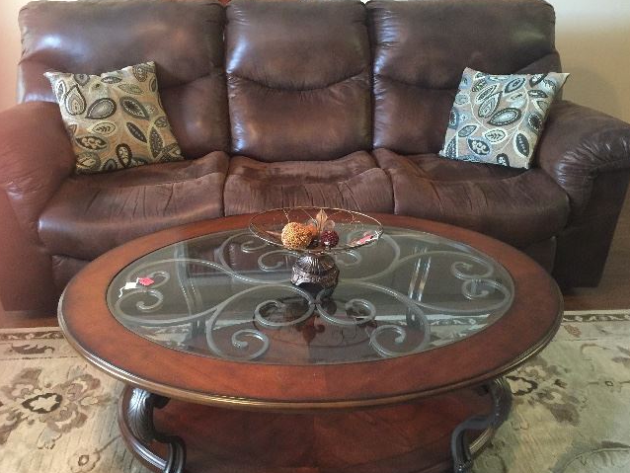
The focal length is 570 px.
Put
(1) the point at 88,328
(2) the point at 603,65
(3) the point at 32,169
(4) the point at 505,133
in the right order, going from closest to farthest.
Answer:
(1) the point at 88,328 < (3) the point at 32,169 < (4) the point at 505,133 < (2) the point at 603,65

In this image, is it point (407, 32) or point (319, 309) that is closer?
point (319, 309)

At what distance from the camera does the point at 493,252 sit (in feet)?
4.80

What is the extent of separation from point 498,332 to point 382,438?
0.34 m

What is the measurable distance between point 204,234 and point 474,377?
33.7 inches

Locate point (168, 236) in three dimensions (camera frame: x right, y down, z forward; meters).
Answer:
(-0.40, 0.00, 1.55)

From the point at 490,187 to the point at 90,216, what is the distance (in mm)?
1341

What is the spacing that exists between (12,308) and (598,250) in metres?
2.09

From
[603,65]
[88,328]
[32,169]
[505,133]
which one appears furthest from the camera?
[603,65]

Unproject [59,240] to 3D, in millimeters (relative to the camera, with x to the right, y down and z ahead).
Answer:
(-815, 13, 1820)

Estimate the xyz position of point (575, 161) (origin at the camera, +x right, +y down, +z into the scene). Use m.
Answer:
(0.88, -0.25, 1.94)

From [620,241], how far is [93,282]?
2.25 m

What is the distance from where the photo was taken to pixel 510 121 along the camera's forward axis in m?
2.15

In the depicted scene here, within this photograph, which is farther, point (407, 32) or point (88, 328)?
point (407, 32)

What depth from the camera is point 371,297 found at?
4.17ft

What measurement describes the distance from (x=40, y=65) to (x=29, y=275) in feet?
2.95

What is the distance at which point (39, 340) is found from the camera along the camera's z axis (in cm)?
185

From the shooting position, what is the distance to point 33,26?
2289 mm

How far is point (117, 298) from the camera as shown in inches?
49.0

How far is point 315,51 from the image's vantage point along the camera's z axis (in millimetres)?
2351

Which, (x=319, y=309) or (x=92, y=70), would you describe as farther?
(x=92, y=70)

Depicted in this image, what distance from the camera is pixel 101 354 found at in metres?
1.04

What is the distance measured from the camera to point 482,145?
2.20 metres
